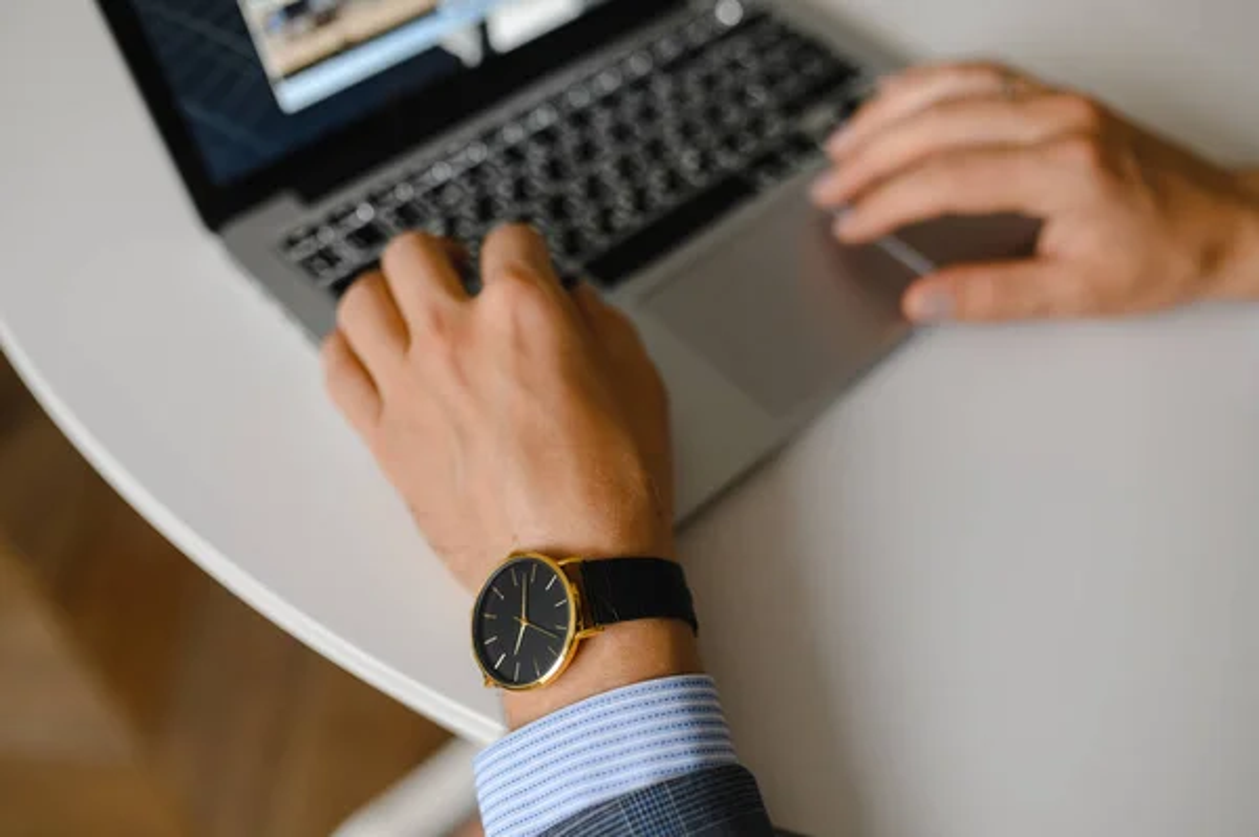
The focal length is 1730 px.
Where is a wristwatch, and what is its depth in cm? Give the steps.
Pixel: (565, 611)
Opposite edges: (473, 640), (683, 573)
Size in the image = sqrt((683 - 473)**2 + (640 - 573)**2) = 220 px
Actual size ~ 6.6 cm
Depth = focal length * actual size / size in the image = 1730 * 6.6 / 220 = 51.9 cm
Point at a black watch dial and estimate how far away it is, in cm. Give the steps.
Pixel: (523, 624)
Opposite edges: (513, 687), (534, 559)
Size in the image = sqrt((534 - 513)**2 + (687 - 559)**2) = 130 px
Actual size ~ 3.9 cm
Depth = focal length * actual size / size in the image = 1730 * 3.9 / 130 = 51.9 cm
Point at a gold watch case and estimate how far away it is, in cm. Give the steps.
Pixel: (573, 621)
Opposite edges: (510, 691), (571, 559)
Size in the image = sqrt((571 - 510)**2 + (691 - 559)**2) = 145 px
Actual size ~ 4.3 cm
Depth = focal length * actual size / size in the image = 1730 * 4.3 / 145 = 51.3 cm
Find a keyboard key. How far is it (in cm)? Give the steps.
Pixel: (668, 231)
Opposite edges: (592, 275), (745, 183)
Size in the image = sqrt((745 - 592)**2 + (275 - 183)**2) = 179 px
Actual size ~ 6.6 cm
Depth = focal length * actual size / size in the image = 1730 * 6.6 / 179 = 63.8 cm
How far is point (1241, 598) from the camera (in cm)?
55.3
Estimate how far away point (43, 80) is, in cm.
66.7
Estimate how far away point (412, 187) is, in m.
0.63
